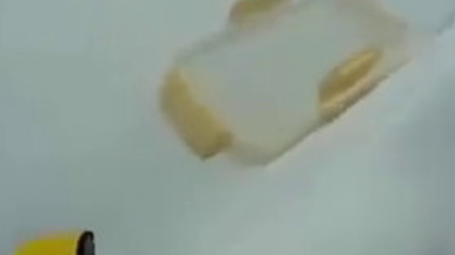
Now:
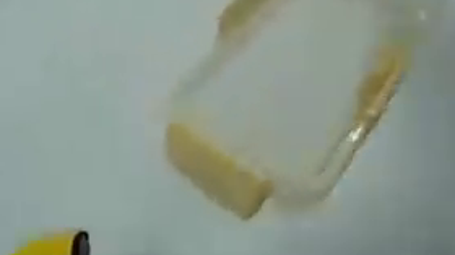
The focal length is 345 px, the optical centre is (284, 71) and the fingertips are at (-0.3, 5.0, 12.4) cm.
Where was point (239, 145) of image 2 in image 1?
[218, 104]
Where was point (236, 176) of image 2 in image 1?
[206, 125]
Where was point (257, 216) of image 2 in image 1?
[213, 159]
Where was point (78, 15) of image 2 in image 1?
out of view
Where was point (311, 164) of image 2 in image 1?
[269, 132]
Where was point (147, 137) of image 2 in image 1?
[146, 83]
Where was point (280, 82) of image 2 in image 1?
[266, 67]
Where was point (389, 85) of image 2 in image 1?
[351, 90]
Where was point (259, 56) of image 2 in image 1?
[255, 44]
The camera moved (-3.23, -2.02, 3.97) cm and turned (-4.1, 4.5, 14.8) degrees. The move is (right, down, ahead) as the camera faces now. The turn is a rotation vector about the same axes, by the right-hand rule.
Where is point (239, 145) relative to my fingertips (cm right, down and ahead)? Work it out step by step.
Match in image 1: (218, 104)
Lens distortion: small
Corrected for the turn = (218, 104) rotated by (4.1, -4.5, -14.8) degrees = (198, 99)
Shift in y = 99 - 145 = -46 px
Pixels from centre = 99 - 71 = 28 px
Depth = (focal length * move down - pixels from centre * move ahead) / shift = (345 * (-2.02) - 28 * 3.97) / (-46) = (-696.9 - 111.16) / (-46) = -808.06 / (-46) = 17.6 cm
Right of the camera = (x - centre x) * depth / focal length = (239 - 284) * 17.6 / 345 = -2.3 cm
Down from the camera = (y - centre y) * depth / focal length = (145 - 71) * 17.6 / 345 = 3.8 cm
Offset = (right, down, depth) - fingertips = (-2.3, 3.8, 17.6) - (-0.3, 5.0, 12.4) = (-2.0, -1.2, 5.2) cm
Would the fingertips close on that exact spot? no
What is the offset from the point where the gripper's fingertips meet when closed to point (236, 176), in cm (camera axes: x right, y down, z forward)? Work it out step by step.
Match in image 1: (206, 125)
Lens distortion: small
Corrected for the turn = (206, 125) rotated by (4.1, -4.5, -14.8) degrees = (192, 123)
Shift in y = 123 - 176 = -53 px
Pixels from centre = 123 - 71 = 52 px
Depth = (focal length * move down - pixels from centre * move ahead) / shift = (345 * (-2.02) - 52 * 3.97) / (-53) = (-696.9 - 206.44) / (-53) = -903.34 / (-53) = 17.0 cm
Right of the camera: about -2.5 cm
Down from the camera: about 5.4 cm
Offset = (right, down, depth) - fingertips = (-2.5, 5.4, 17.0) - (-0.3, 5.0, 12.4) = (-2.2, 0.4, 4.6) cm
Would the fingertips close on that exact spot? no
